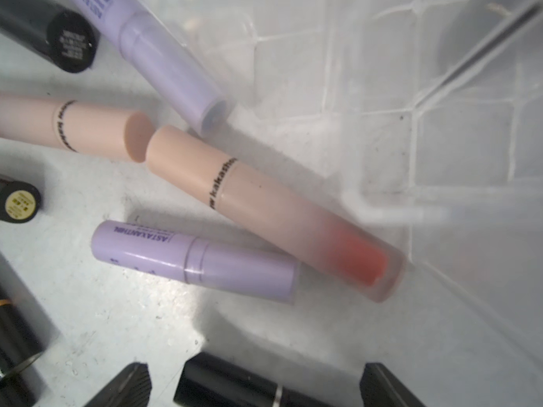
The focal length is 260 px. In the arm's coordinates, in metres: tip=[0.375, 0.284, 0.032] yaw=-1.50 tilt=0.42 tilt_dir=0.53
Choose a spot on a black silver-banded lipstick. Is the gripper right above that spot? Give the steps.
Black silver-banded lipstick: pixel (236, 399)
Going straight down, the gripper lands at: (263, 353)
Gap right in the image ≈ -0.009 m
Gap up in the image ≈ -0.011 m
Image right, in the arm's axes = (cos(yaw), sin(yaw)) = (cos(-1.50), sin(-1.50)) = (0.071, -0.997)
Image up, in the arm's axes = (-sin(yaw), cos(yaw)) = (0.997, 0.071)
Move = gap right * image right + gap up * image up = -0.009 * (0.071, -0.997) + (-0.011) * (0.997, 0.071) = (-0.012, 0.008) m
New position = tip + move = (0.375, 0.284) + (-0.012, 0.008) = (0.363, 0.292) m
Distance to move = sqrt((-0.012)^2 + 0.008^2) = 0.014 m
Lined up (within 0.02 m)? 0.014 < 0.02, so yes
